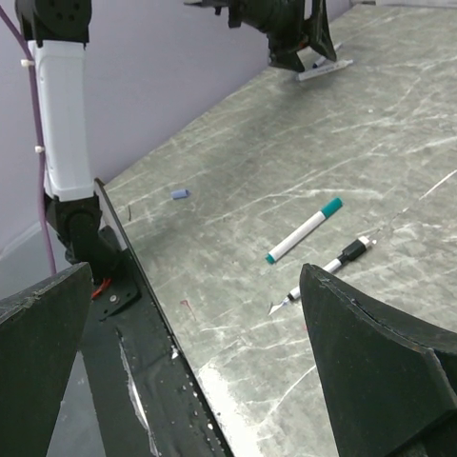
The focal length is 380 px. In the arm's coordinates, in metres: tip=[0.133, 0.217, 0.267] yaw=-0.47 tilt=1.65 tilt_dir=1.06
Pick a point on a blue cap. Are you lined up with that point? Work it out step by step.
Blue cap: pixel (334, 205)
Going straight down, the gripper lands at: (341, 445)
Offset right in the image ≈ 0.058 m
Offset up in the image ≈ 0.268 m
Image right, in the arm's axes = (cos(yaw), sin(yaw)) = (cos(-0.47), sin(-0.47)) = (0.892, -0.453)
Image up, in the arm's axes = (-sin(yaw), cos(yaw)) = (0.453, 0.892)
Move = offset right × image right + offset up × image up = 0.058 × (0.892, -0.453) + 0.268 × (0.453, 0.892) = (0.173, 0.213) m
Goal = tip + move = (0.133, 0.217) + (0.173, 0.213) = (0.306, 0.430) m
Length of the move = √(0.173² + 0.213²) = 0.274 m
Lined up (within 0.02 m)? 0.274 ≥ 0.02, so no
